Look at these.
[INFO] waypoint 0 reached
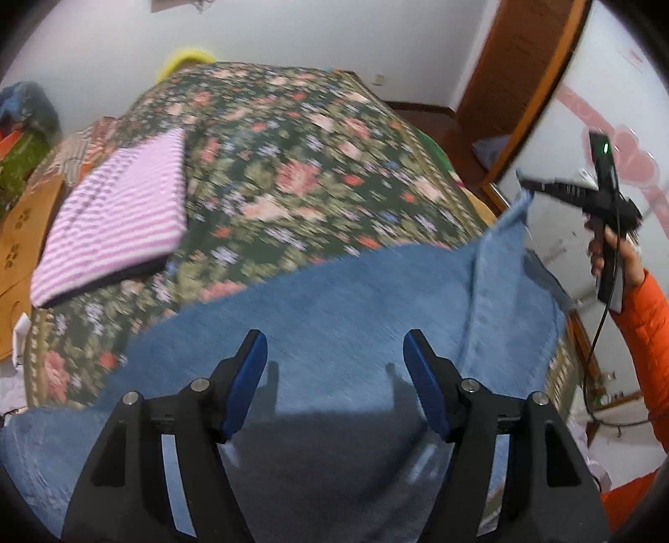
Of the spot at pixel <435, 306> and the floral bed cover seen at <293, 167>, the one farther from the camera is the floral bed cover seen at <293, 167>.
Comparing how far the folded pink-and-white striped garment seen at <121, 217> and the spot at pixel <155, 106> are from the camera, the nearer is the folded pink-and-white striped garment seen at <121, 217>.
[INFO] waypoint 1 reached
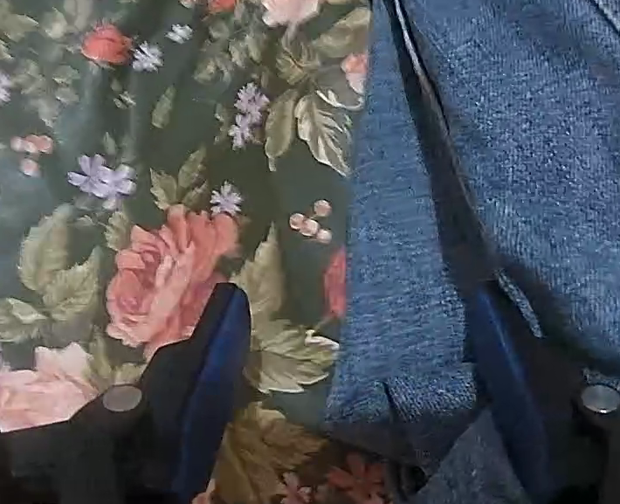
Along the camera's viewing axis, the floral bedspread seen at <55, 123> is 21.0 centimetres out.
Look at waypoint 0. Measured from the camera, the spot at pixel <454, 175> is 46.5 centimetres away.
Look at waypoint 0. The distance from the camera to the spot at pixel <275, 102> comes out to 41.8 centimetres.
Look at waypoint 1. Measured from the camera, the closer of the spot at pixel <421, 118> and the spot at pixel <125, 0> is the spot at pixel <421, 118>.
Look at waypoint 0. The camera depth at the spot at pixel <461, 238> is 35.0 centimetres.
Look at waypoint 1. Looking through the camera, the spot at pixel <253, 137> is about 19.4 centimetres away.
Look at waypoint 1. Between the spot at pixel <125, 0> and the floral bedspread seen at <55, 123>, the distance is 6.9 centimetres.
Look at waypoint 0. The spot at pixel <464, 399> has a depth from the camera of 6.3 centimetres.
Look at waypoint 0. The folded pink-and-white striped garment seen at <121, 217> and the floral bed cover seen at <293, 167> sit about 24.2 centimetres from each other.
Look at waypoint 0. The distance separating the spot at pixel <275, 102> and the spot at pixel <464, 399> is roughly 53.6 centimetres.
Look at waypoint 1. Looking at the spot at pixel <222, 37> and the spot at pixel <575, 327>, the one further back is the spot at pixel <222, 37>.
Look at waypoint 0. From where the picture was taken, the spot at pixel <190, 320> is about 15.9 centimetres away.
